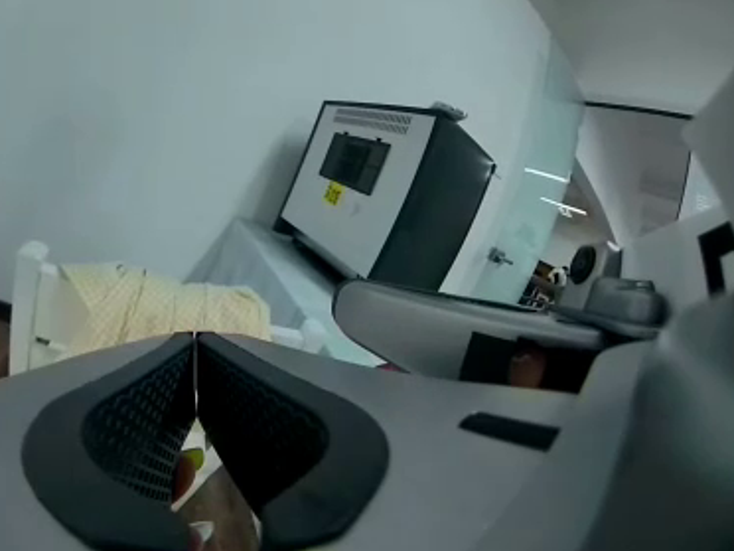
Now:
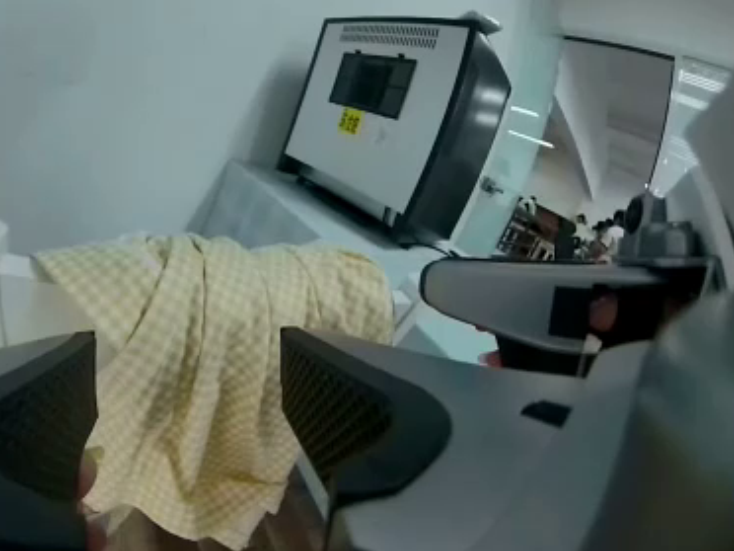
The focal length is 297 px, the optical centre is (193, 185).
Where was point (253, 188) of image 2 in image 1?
[247, 245]
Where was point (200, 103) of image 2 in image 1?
[211, 167]
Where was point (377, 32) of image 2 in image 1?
[363, 117]
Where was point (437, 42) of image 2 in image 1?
[408, 129]
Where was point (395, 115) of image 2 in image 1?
[368, 191]
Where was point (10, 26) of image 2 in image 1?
[61, 89]
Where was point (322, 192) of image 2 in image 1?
[309, 253]
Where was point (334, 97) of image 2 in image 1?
[323, 171]
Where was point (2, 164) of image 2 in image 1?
[41, 199]
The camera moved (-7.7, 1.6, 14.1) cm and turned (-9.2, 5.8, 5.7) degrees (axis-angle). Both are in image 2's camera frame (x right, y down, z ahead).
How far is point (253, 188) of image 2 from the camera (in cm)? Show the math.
In image 1: (247, 245)
Lens distortion: small
Without the rotation = (247, 245) rotated by (9.2, -5.8, -5.7) degrees = (219, 192)
Shift in x = 219 - 253 = -34 px
Pixels from centre = 219 - 193 = 26 px
Depth = (focal length * move right - pixels from centre * move ahead) / shift = (297 * (-7.7) - 26 * 14.1) / (-34) = (-2286.9 - 366.6) / (-34) = -2653.5 / (-34) = 78.0 cm
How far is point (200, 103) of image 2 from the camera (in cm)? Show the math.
In image 1: (211, 167)
Lens distortion: small
Without the rotation = (211, 167) rotated by (9.2, -5.8, -5.7) degrees = (177, 118)
Shift in x = 177 - 200 = -23 px
Pixels from centre = 177 - 193 = -16 px
Depth = (focal length * move right - pixels from centre * move ahead) / shift = (297 * (-7.7) - (-16) * 14.1) / (-23) = (-2286.9 - (-225.6)) / (-23) = -2061.3 / (-23) = 89.6 cm
